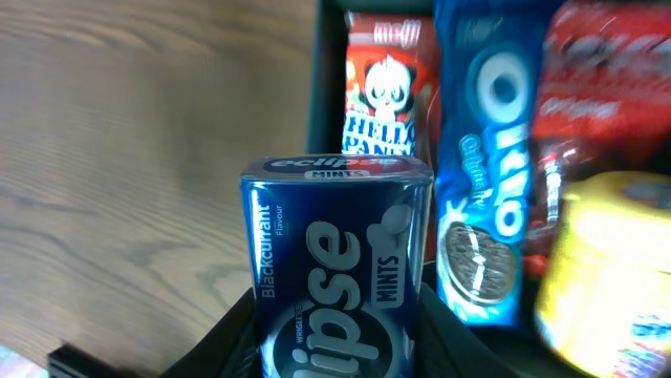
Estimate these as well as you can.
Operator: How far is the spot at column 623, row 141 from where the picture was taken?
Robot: Looks like 16.0 centimeters.
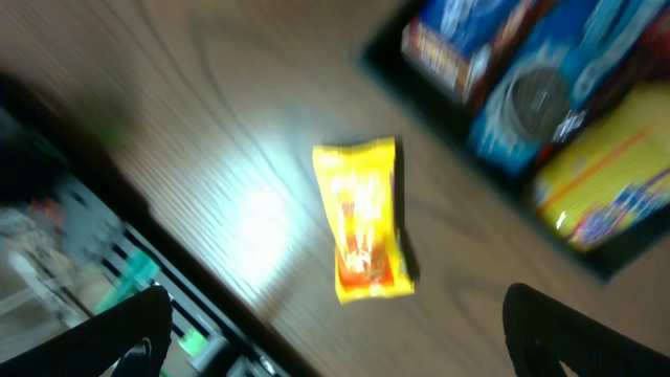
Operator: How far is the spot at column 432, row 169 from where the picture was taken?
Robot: Looks like 27.3 centimeters.
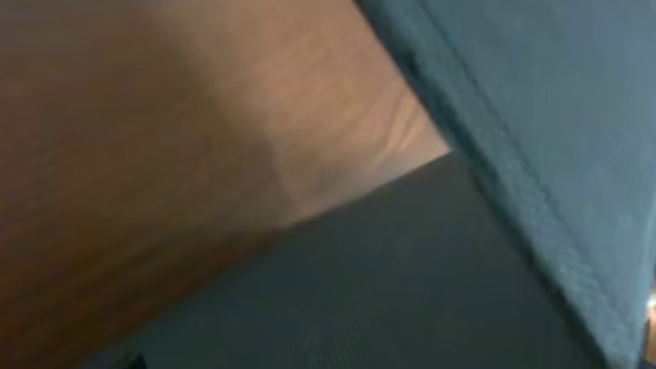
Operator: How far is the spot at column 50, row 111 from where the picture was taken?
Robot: Looks like 27.5 centimeters.
